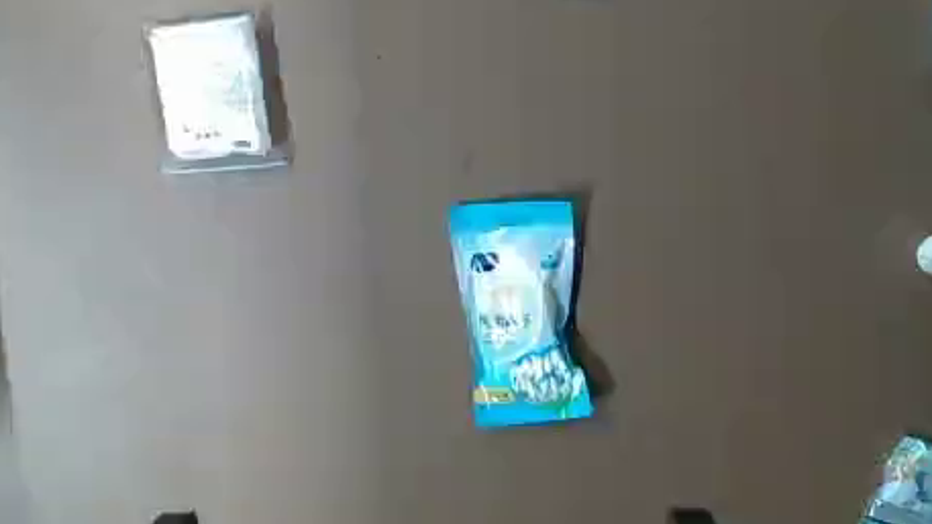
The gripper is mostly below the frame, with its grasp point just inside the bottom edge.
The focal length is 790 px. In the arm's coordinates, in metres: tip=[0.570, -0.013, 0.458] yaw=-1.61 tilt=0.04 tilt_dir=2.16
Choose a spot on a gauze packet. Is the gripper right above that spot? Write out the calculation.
Gauze packet: at (512, 247)
Spot straight below the gripper: (496, 231)
Error right in the image ≈ 0.012 m
Error up in the image ≈ -0.012 m
Image right, in the arm's axes = (cos(yaw), sin(yaw)) = (cos(-1.61), sin(-1.61)) = (-0.039, -0.999)
Image up, in the arm's axes = (-sin(yaw), cos(yaw)) = (0.999, -0.039)
Move = error right × image right + error up × image up = 0.012 × (-0.039, -0.999) + (-0.012) × (0.999, -0.039) = (-0.012, -0.012) m
New position = tip + move = (0.570, -0.013) + (-0.012, -0.012) = (0.558, -0.025) m
Length of the move = √((-0.012)² + (-0.012)²) = 0.017 m
Lined up (within 0.02 m)? 0.017 < 0.02, so yes
